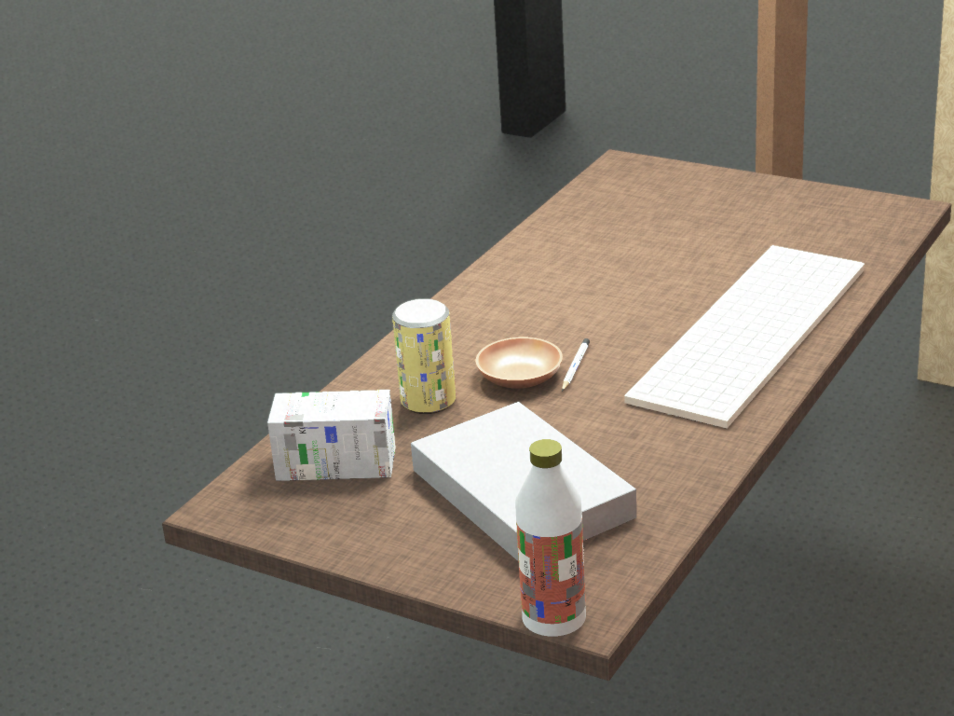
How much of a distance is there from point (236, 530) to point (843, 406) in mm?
1911

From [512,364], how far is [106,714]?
109.6cm

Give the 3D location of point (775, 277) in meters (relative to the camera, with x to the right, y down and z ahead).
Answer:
(0.387, -0.104, 2.269)

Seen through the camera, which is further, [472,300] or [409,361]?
[472,300]

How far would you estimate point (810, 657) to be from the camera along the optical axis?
2.84 meters

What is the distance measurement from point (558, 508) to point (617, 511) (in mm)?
221

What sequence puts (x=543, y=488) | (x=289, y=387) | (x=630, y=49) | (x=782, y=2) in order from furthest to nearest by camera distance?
(x=630, y=49), (x=289, y=387), (x=782, y=2), (x=543, y=488)

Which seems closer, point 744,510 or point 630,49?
point 744,510

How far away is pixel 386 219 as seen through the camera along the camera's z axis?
14.485ft

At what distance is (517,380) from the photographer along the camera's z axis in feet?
6.77

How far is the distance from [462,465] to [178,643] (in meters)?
1.25

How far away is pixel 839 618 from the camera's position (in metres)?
2.92

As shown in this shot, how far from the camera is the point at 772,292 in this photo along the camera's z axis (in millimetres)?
2234

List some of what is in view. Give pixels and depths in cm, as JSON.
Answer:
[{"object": "box", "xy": [332, 435], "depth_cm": 192.0}]

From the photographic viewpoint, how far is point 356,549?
6.003 ft

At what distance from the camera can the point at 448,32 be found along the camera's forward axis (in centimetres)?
563.6

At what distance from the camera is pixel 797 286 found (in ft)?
7.36

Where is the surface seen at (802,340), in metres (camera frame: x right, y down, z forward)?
(0.399, -0.021, 2.148)
